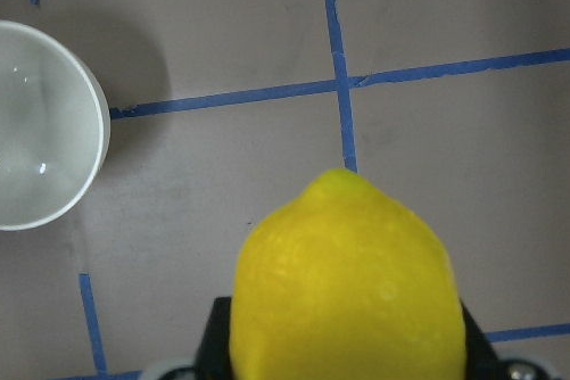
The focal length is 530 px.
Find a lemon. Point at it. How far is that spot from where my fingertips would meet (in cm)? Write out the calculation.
Where the fingertips would meet: pixel (335, 323), depth ≈ 16.0 cm
Lemon: pixel (347, 314), depth ≈ 11.9 cm
Ahead = object depth - fingertip depth = 11.9 - 16.0 = -4.1 cm
Right of the fingertips ≈ 0.0 cm
Down from the fingertips ≈ -1.7 cm
Straight-line distance = sqrt(ahead^2 + right^2 + down^2) = sqrt((-4.1)^2 + 0.0^2 + (-1.7)^2) = 4.4 cm
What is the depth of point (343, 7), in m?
0.43
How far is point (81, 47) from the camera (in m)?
0.44
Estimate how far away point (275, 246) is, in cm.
13.3
